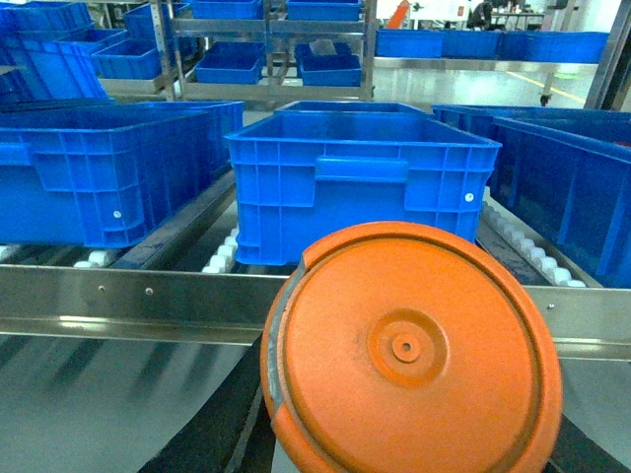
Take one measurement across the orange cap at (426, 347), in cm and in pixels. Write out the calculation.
Physical size: about 4.8 cm
Endpoints: (262, 347), (553, 347)
Size in the image = 553 - 262 = 291 px
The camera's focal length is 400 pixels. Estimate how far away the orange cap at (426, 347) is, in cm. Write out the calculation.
Depth = focal length * physical size / size in the image = 400 * 4.8 / 291 = 6.6 cm
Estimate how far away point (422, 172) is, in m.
0.452
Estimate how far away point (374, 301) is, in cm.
6.6
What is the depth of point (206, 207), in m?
0.684
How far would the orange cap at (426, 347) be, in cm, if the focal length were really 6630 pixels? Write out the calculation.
Depth = focal length * physical size / size in the image = 6630 * 4.8 / 291 = 109.4 cm
